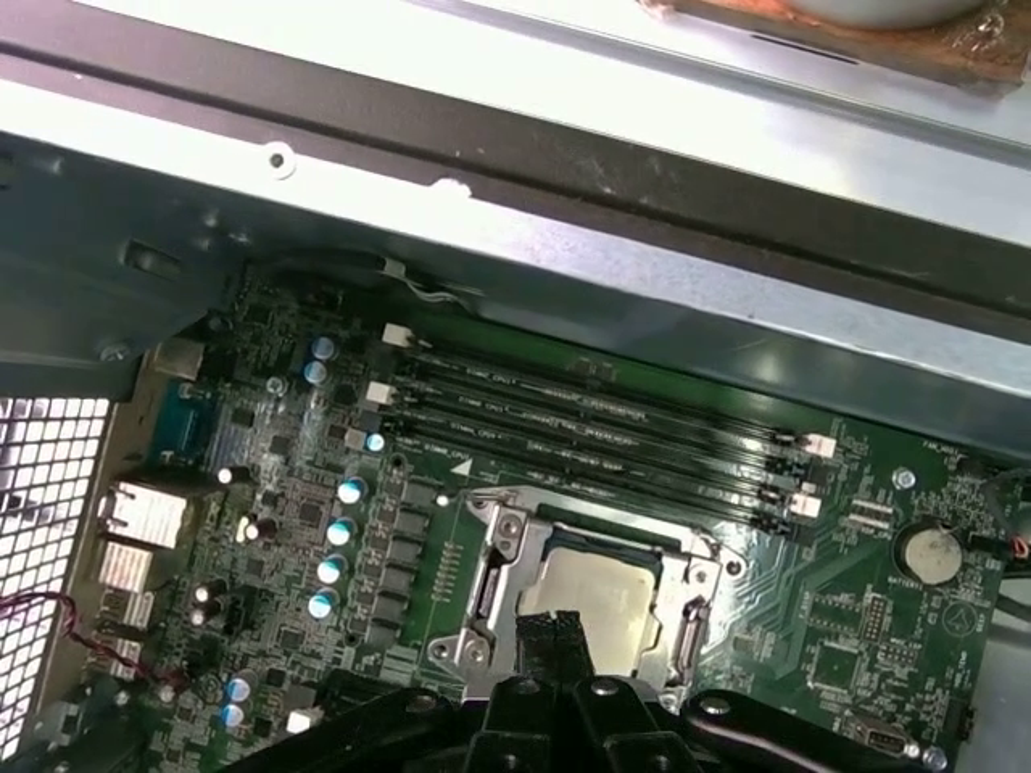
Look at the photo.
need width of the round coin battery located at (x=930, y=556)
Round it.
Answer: 2 centimeters
